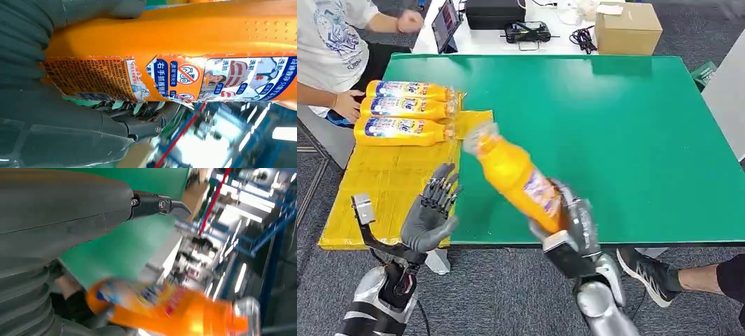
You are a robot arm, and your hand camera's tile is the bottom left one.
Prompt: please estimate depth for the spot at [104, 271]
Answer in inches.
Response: About 20.4 inches

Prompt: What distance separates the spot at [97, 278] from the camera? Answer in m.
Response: About 0.491 meters

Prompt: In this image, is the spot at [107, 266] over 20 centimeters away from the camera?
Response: Yes

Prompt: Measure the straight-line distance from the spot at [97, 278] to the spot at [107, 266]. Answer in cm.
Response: About 5.3 centimeters

